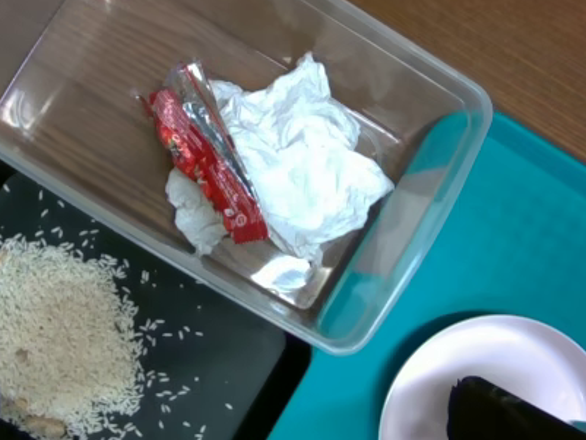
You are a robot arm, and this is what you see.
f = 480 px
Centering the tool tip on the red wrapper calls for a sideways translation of 2.0 centimeters to the left.
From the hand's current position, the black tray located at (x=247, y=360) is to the right.
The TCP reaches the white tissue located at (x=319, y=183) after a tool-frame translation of 6.8 centimeters to the right, 5.2 centimeters down and 25.6 centimeters forward.
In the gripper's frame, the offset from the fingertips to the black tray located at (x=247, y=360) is 1.7 centimeters to the right, 17.8 centimeters down and 21.0 centimeters forward.
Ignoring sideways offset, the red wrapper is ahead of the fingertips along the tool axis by 24.7 centimeters.
